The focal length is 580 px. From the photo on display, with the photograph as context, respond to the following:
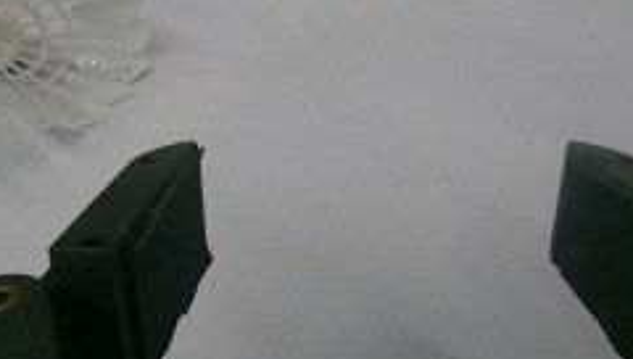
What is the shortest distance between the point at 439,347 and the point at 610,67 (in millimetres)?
110

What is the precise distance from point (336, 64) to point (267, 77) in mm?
24

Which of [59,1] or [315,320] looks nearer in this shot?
[315,320]

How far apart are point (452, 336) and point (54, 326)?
0.092 metres

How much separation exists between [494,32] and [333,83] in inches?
2.34

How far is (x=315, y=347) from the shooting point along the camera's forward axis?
0.133m

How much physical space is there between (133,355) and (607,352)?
10.0cm

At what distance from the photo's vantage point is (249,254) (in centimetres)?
15.3

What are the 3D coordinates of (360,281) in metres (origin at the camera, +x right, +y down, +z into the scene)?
(0.011, 0.025, 0.142)

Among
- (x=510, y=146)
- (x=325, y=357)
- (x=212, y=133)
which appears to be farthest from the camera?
(x=212, y=133)

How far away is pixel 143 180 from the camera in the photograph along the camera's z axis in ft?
0.273

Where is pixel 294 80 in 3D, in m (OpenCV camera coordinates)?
(-0.008, -0.034, 0.196)

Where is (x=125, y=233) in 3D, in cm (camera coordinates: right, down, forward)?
(-2.3, 0.6, 6.9)

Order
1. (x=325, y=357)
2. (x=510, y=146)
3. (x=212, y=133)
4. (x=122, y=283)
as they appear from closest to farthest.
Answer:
(x=122, y=283), (x=325, y=357), (x=510, y=146), (x=212, y=133)

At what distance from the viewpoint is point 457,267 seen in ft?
0.461

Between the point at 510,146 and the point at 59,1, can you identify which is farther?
the point at 59,1

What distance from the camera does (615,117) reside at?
16.4 cm

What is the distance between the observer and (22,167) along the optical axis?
18.9cm

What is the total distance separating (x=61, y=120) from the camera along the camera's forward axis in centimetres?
19.6

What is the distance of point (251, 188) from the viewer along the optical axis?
16.7 cm

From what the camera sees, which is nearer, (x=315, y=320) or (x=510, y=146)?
(x=315, y=320)

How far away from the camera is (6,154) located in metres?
0.194
